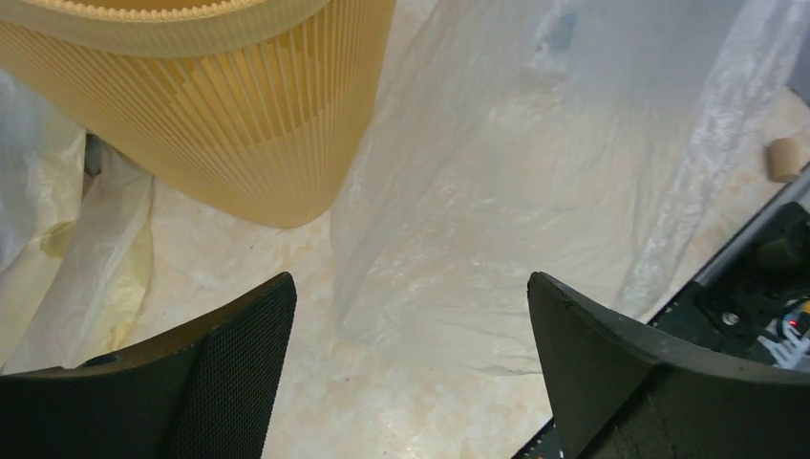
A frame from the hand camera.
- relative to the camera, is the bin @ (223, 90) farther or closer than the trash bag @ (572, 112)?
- closer
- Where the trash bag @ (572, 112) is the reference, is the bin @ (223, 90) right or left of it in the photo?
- left
